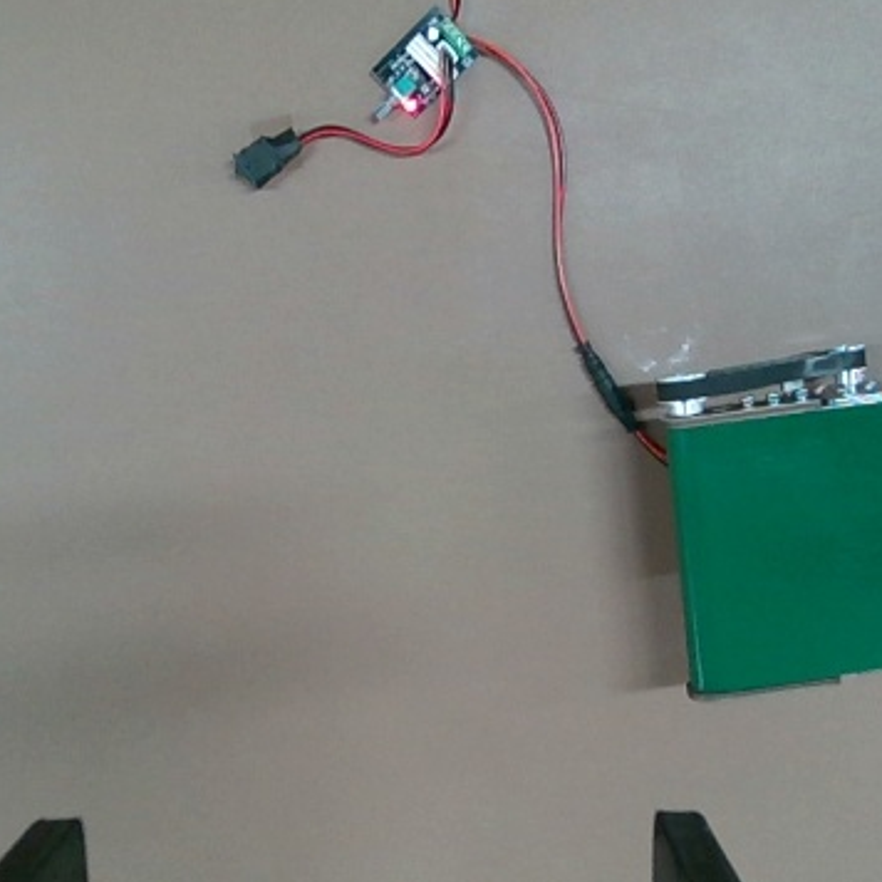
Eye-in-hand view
Measured end to end, the small circuit board @ (437, 48) is approximately 2.4 inches.
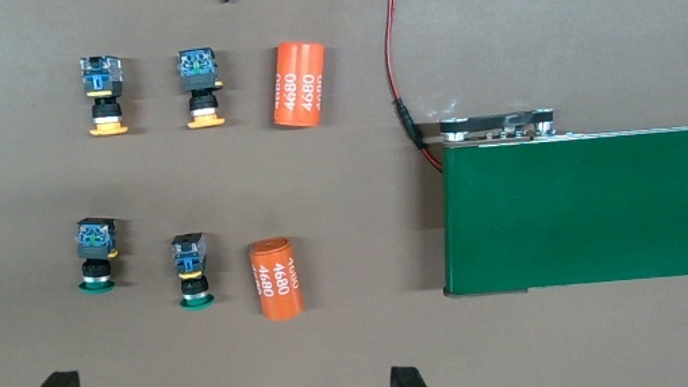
Measured end to end, the orange cylinder @ (272, 255) is approximately 3.5 inches.
